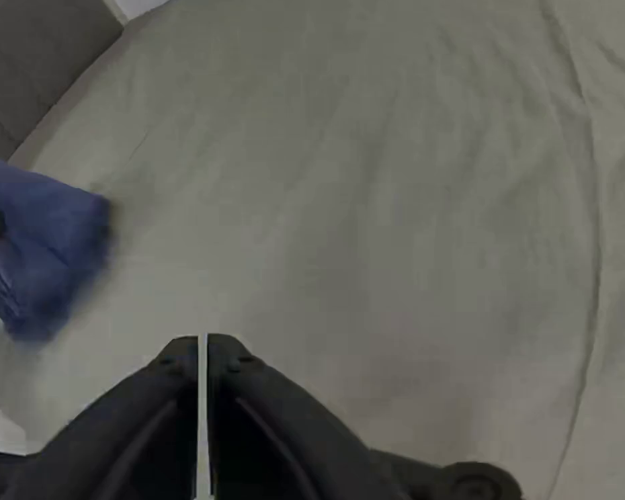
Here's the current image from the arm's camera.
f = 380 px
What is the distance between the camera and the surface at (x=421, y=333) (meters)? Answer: Around 0.217 m.
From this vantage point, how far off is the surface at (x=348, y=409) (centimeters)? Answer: 20.6 cm from the camera.
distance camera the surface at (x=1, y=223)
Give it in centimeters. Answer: Looks like 29.9 cm.
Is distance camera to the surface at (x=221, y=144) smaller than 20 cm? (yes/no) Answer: No.
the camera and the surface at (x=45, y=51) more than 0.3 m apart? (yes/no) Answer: Yes.
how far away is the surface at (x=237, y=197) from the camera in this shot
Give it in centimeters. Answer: Somewhere near 32.9 cm.
